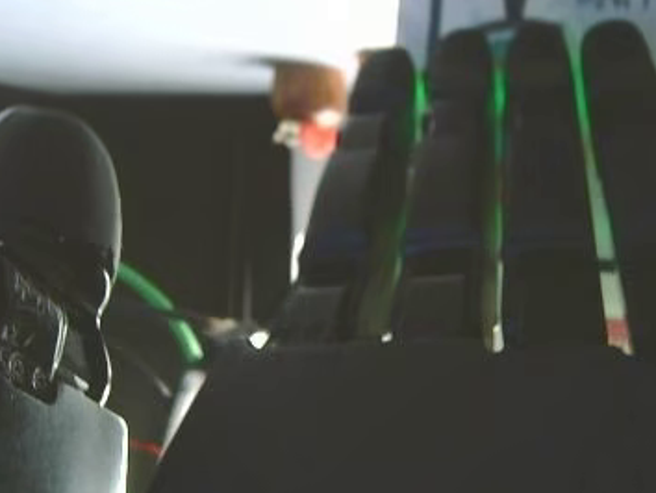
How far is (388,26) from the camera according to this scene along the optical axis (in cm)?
32.2

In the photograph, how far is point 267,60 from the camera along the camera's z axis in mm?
449

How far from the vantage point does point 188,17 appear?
0.35 meters

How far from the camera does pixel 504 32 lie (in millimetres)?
181

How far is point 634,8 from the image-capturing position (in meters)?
0.17

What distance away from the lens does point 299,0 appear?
29.0 cm
